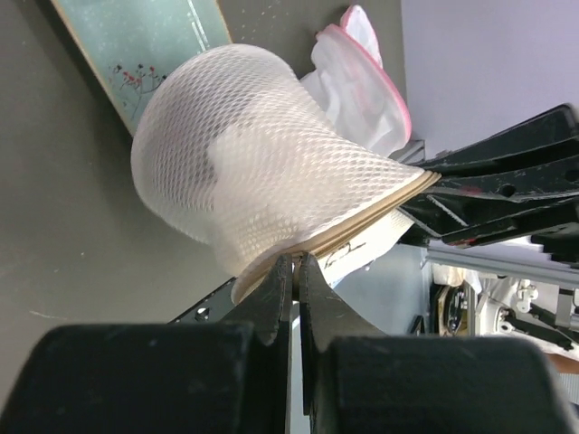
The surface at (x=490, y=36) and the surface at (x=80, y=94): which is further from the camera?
The surface at (x=490, y=36) is more distant.
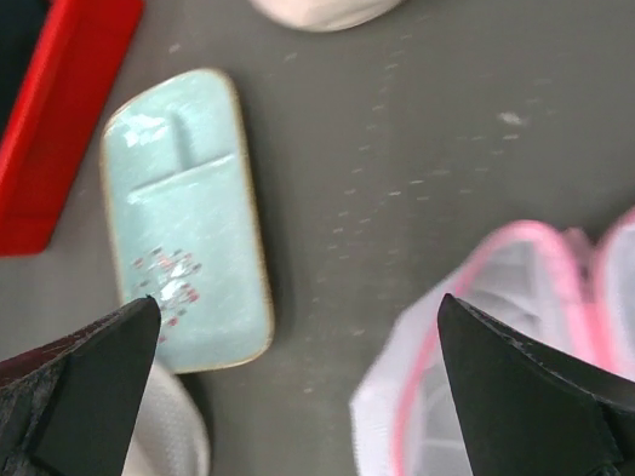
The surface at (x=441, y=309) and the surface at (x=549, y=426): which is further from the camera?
The surface at (x=441, y=309) is more distant.
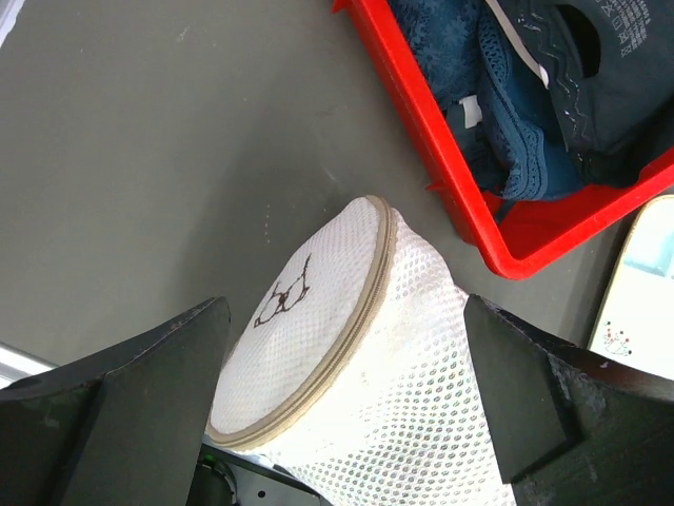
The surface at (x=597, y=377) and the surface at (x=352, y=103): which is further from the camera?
The surface at (x=352, y=103) is more distant.
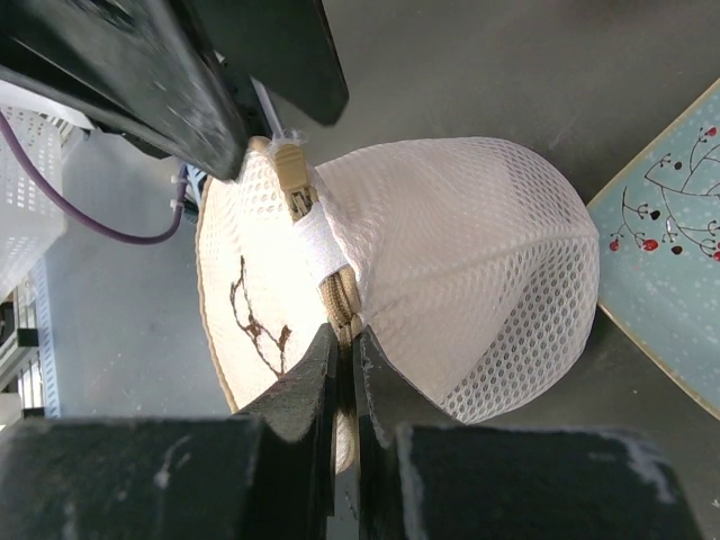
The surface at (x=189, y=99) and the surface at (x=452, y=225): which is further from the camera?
The surface at (x=452, y=225) is more distant.
